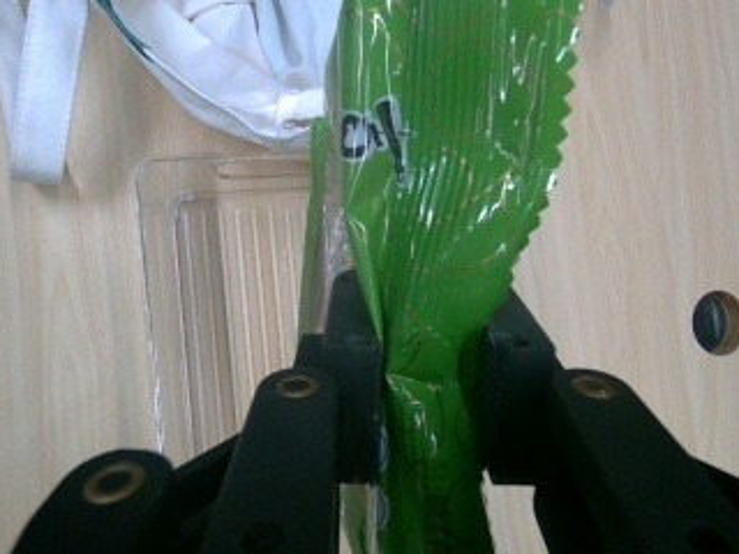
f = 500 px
Which of the spot at (x=587, y=317) and the spot at (x=439, y=292) is at the greater distance from the camera?
=> The spot at (x=587, y=317), I'd say.
Can you measure the spot at (x=439, y=292) to the spot at (x=587, y=317)?
=> My estimate is 31 cm.
Depth of the spot at (x=35, y=298) from the viewer?
=> About 29 cm from the camera.
What's the distance from my viewpoint to the spot at (x=185, y=158)?
=> It's roughly 31 cm from the lens.
